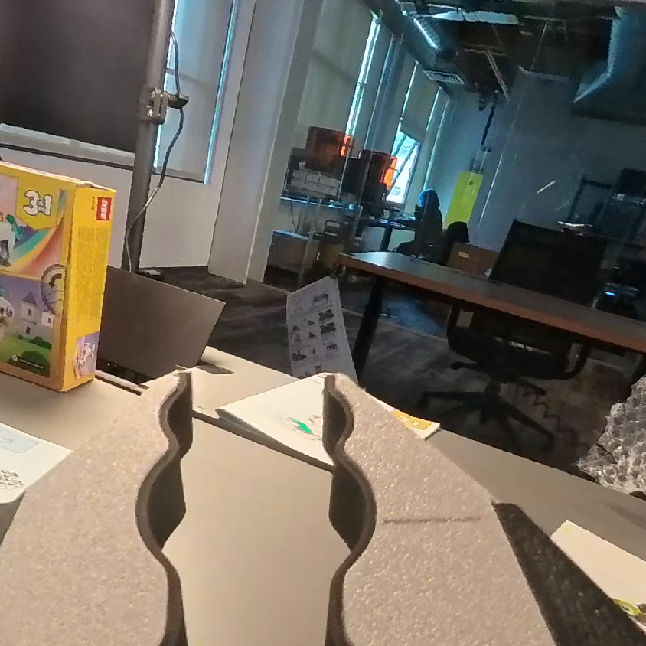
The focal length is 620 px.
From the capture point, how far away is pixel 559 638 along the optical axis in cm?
7.0

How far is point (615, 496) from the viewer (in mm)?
498

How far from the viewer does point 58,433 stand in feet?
1.185

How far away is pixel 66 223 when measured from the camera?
402 mm

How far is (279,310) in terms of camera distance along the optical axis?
16.125 feet

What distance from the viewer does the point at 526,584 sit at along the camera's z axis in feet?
0.257

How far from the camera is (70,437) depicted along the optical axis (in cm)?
35.9

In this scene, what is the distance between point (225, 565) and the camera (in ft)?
0.894
